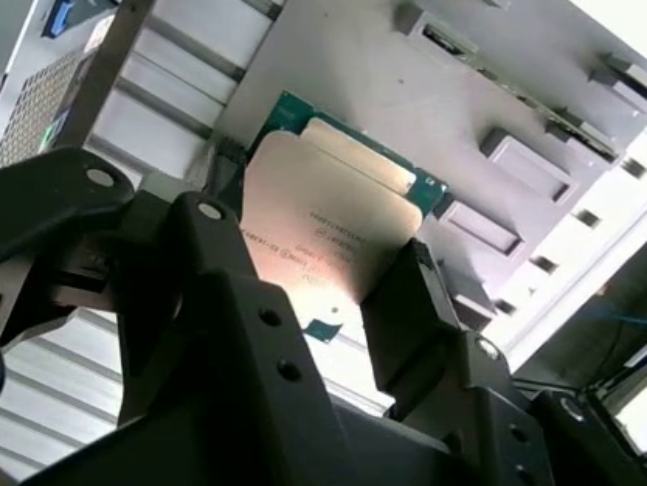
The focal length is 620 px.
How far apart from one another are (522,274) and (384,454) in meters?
0.368

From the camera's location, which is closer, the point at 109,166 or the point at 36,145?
the point at 109,166

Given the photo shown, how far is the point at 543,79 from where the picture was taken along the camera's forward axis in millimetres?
366

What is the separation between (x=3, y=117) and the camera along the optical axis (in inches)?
8.00

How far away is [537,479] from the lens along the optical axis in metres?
0.089

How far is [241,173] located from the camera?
13.8cm

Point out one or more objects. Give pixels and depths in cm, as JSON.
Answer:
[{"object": "cpu", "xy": [328, 221], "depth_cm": 14.6}]

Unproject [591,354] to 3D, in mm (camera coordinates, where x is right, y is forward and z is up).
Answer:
(639, 1532, -269)

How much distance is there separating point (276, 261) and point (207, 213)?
0.133 feet

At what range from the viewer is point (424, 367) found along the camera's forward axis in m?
0.128

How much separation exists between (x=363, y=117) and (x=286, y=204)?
0.766 ft

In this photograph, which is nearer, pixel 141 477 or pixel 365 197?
pixel 141 477

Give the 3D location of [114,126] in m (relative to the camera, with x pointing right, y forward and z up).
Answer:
(-0.126, 0.360, 0.070)

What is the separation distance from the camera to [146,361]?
0.336 feet

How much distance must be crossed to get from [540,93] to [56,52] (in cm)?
26.6

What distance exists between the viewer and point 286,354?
82mm

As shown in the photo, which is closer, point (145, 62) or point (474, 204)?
point (145, 62)

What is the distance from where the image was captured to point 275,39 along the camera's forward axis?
1.123ft
